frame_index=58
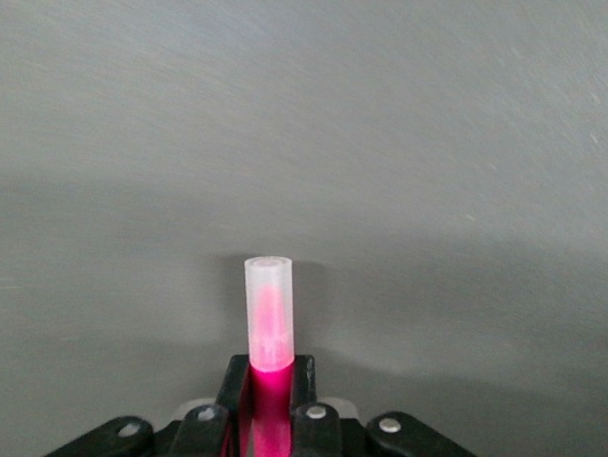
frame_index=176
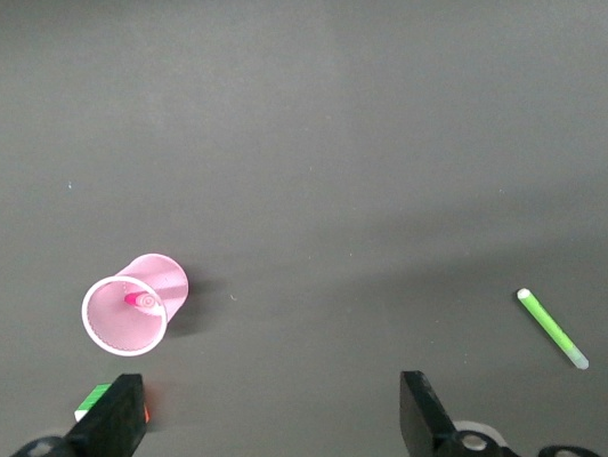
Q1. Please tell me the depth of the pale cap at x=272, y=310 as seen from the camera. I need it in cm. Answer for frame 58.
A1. Approximately 13.6 centimeters

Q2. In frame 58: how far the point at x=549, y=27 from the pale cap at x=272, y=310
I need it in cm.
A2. Approximately 13.2 centimeters

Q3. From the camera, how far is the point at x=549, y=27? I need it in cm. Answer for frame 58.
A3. Approximately 14.9 centimeters

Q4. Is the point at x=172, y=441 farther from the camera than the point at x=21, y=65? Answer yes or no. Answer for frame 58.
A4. No

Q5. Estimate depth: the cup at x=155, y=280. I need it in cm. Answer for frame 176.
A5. Approximately 48.3 centimeters

